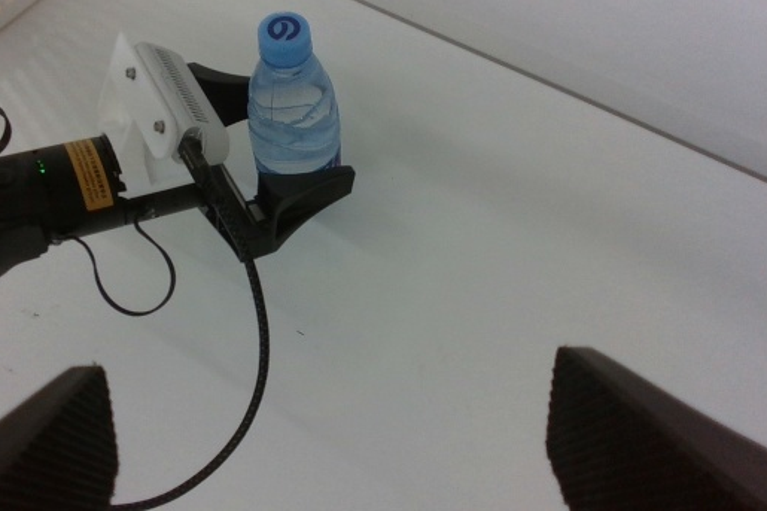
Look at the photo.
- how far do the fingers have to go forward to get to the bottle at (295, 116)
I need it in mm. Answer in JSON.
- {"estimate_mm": 349}
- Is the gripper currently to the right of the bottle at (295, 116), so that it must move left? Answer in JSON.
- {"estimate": true}
